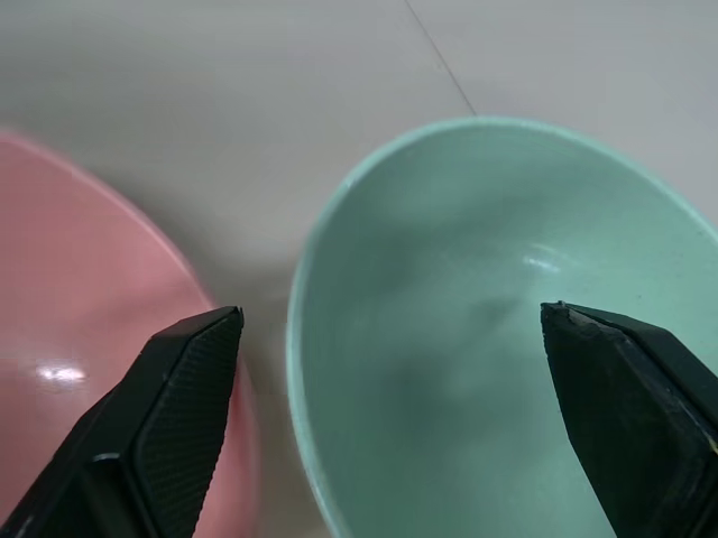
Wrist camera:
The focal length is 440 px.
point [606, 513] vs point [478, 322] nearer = point [606, 513]
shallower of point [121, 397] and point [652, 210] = point [121, 397]
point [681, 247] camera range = 13.5cm
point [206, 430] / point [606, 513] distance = 6.9cm
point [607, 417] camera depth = 7.3cm
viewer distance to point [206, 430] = 7.7cm
